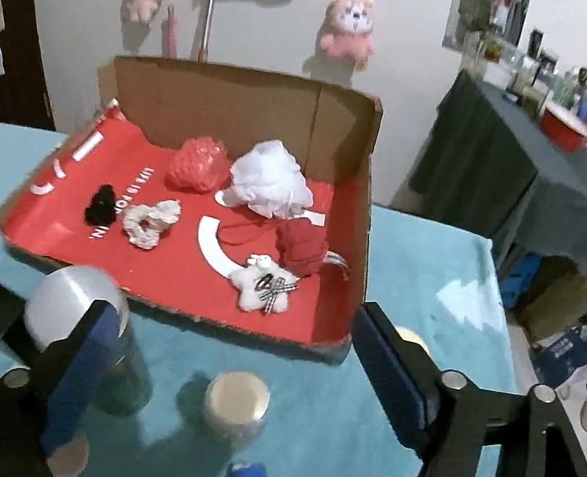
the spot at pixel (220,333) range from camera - 29.8cm
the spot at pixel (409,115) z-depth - 122.7cm
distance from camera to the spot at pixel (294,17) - 104.3cm
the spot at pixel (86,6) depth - 104.8cm
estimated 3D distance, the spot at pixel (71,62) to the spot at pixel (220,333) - 160.9cm
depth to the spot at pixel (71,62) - 124.5cm
